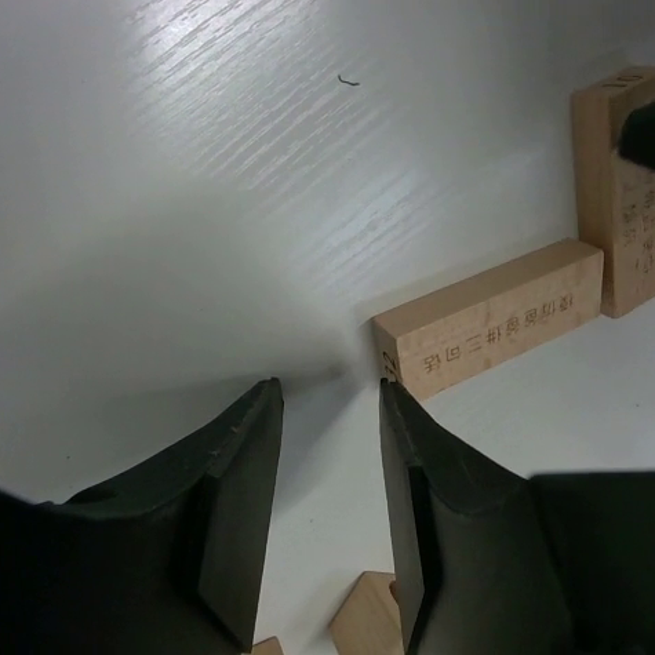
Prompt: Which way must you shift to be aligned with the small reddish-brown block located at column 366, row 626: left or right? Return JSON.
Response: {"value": "right"}

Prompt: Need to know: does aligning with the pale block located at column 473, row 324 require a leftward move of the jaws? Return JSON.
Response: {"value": false}

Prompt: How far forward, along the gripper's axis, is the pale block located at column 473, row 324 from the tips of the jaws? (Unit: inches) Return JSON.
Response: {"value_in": 0.7}

